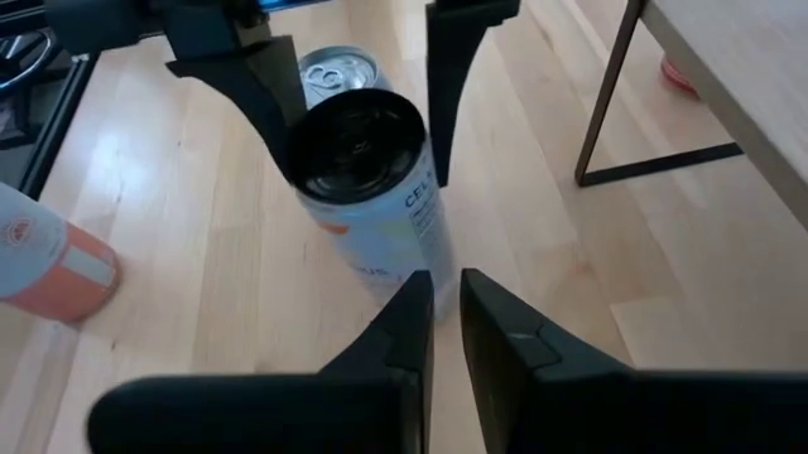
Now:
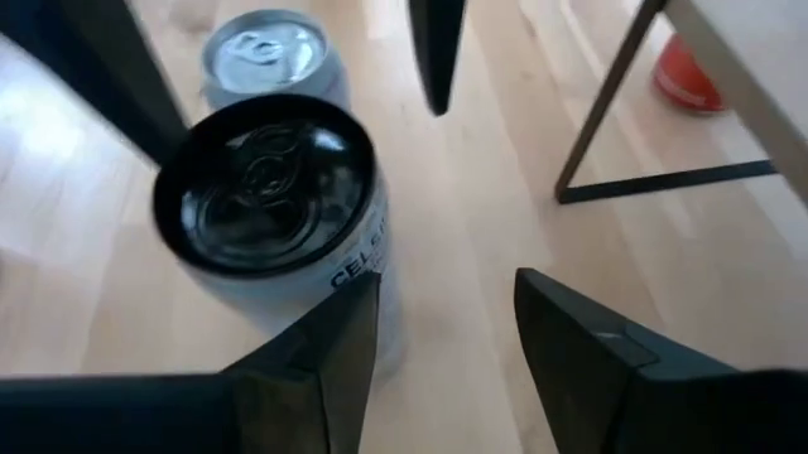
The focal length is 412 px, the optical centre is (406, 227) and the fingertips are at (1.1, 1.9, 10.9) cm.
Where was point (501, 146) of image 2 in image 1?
[526, 141]
